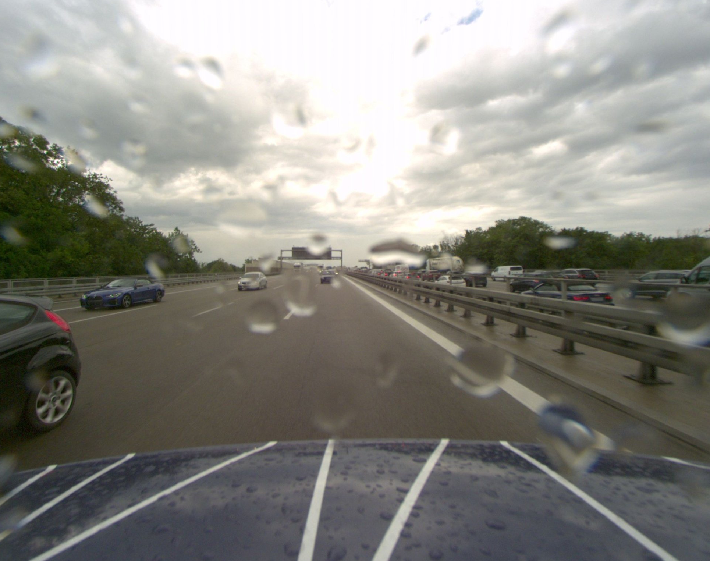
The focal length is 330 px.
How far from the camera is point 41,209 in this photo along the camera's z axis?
27048mm

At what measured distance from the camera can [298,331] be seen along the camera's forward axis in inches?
352

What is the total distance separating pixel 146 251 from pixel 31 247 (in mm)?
13847

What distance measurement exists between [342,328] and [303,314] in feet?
10.8

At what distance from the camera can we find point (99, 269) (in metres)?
27.6

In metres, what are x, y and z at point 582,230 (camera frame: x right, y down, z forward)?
(41.12, -9.15, 63.81)

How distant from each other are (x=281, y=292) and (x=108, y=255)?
20389mm

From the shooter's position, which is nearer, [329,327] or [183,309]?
[329,327]

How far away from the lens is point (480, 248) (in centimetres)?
7971

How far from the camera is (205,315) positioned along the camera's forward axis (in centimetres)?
1265

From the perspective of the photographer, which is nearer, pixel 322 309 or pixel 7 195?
pixel 322 309

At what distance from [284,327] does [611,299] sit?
1234 cm

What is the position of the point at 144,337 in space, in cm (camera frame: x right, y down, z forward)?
(-559, 152, 852)

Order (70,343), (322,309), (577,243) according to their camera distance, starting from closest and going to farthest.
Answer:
(70,343)
(322,309)
(577,243)

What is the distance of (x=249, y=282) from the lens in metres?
26.4

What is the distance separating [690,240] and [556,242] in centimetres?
1763

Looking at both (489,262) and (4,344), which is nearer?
(4,344)

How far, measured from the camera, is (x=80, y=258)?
96.0 feet

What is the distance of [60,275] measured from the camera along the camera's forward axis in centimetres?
2584

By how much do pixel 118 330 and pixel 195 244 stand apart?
138 feet

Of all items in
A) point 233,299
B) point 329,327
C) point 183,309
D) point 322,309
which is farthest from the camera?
point 233,299

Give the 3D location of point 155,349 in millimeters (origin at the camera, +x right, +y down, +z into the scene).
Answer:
(-4440, 1524, 7144)

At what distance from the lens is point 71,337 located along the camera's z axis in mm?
3624
